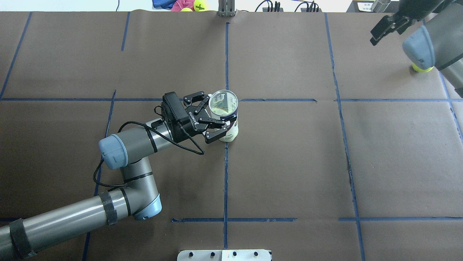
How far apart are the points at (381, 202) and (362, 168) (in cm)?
11.3
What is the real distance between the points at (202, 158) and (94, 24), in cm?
71.9
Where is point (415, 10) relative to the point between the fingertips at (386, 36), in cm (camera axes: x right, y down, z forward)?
-1.6, -0.9, -13.8
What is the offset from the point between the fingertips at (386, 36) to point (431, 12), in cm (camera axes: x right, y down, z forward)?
0.2, 0.6, -16.2
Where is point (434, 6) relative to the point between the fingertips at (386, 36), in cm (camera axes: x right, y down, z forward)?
0.0, -0.1, -17.3
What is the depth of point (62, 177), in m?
0.793
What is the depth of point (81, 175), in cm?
79.8
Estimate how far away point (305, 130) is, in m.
0.860
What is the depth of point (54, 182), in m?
0.791
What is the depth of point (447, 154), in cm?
83.2
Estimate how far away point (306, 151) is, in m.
0.831
